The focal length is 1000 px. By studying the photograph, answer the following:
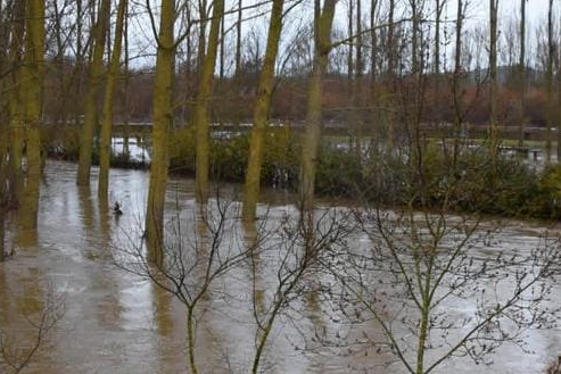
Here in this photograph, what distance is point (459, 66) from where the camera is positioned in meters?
6.08

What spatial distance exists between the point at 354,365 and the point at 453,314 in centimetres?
250

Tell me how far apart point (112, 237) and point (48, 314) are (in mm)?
7382

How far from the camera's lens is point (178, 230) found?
8.97m

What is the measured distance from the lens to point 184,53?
117 feet

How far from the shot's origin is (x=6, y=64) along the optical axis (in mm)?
19782

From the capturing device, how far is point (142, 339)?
39.9 ft

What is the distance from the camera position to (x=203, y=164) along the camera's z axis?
23.7 meters

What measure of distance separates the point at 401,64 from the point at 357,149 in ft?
43.9

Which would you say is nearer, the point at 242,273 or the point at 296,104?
the point at 242,273

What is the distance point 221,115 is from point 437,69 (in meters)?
30.7

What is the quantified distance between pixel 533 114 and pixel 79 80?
77.0 ft

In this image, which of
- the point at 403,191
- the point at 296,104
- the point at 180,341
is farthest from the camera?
the point at 296,104

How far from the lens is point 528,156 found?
104ft

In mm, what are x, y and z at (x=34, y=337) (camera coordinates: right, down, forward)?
(-2837, 1761, 12065)

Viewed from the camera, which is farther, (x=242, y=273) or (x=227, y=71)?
(x=227, y=71)

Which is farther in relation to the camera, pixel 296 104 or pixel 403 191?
pixel 296 104

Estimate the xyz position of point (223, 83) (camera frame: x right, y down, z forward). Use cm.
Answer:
(-206, -384, 3825)

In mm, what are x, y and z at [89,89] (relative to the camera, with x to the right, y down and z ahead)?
(-4654, -2390, 25707)

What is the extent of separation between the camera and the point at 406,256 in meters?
18.1

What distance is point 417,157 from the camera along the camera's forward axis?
6.29 meters

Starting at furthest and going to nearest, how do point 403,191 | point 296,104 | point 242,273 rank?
point 296,104
point 242,273
point 403,191

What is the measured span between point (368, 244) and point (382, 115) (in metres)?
8.94
